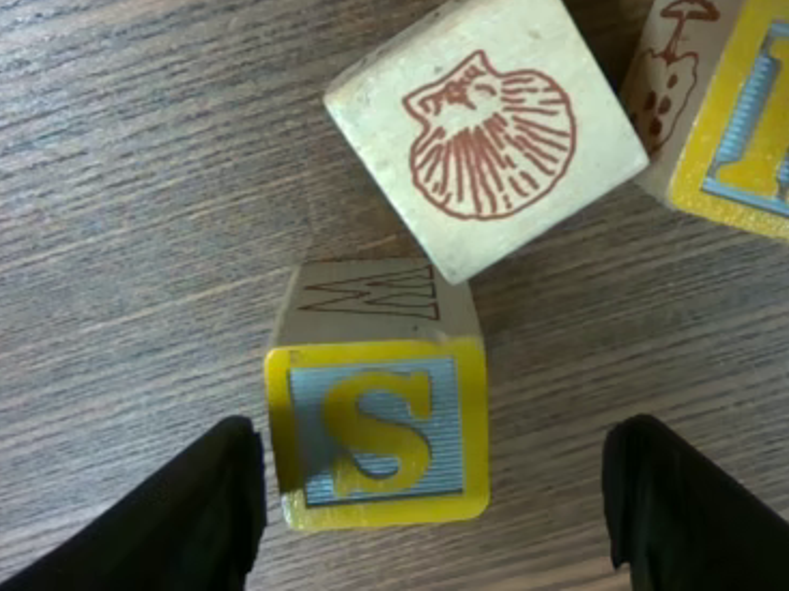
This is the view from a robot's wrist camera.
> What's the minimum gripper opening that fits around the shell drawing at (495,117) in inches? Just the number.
0.8
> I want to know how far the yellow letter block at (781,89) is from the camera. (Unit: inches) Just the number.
3.4
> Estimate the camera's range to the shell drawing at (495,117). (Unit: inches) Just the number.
3.3
